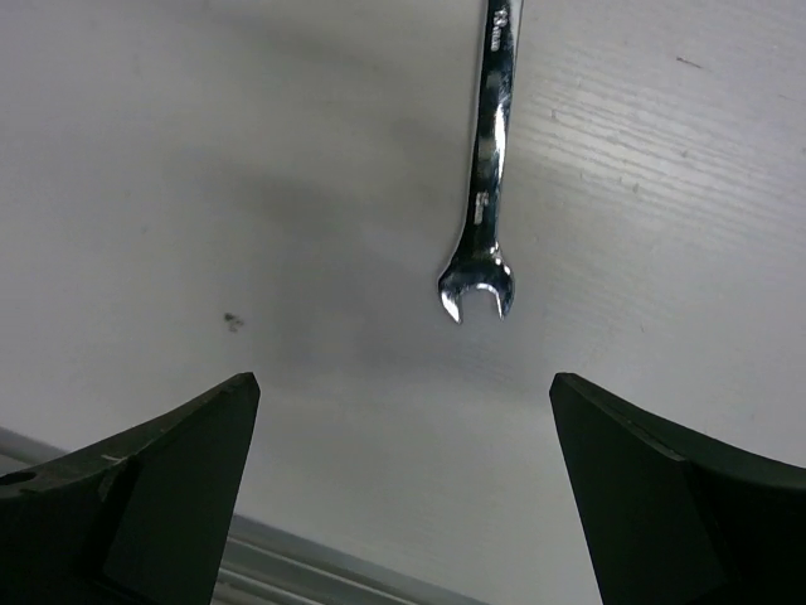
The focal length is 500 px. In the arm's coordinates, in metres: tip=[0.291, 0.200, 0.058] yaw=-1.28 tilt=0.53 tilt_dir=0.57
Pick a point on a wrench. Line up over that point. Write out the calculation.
Wrench: at (476, 267)
Spot straight below the gripper: (428, 307)
Error right in the image ≈ 0.019 m
Error up in the image ≈ 0.019 m
Image right, in the arm's axes = (cos(yaw), sin(yaw)) = (cos(-1.28), sin(-1.28)) = (0.287, -0.958)
Image up, in the arm's axes = (-sin(yaw), cos(yaw)) = (0.958, 0.287)
Move = error right × image right + error up × image up = 0.019 × (0.287, -0.958) + 0.019 × (0.958, 0.287) = (0.024, -0.013) m
New position = tip + move = (0.291, 0.200) + (0.024, -0.013) = (0.315, 0.187) m
Distance to move = √(0.024² + (-0.013)²) = 0.027 m
Lined up before the move (within 0.02 m)? 0.027 ≥ 0.02, so no
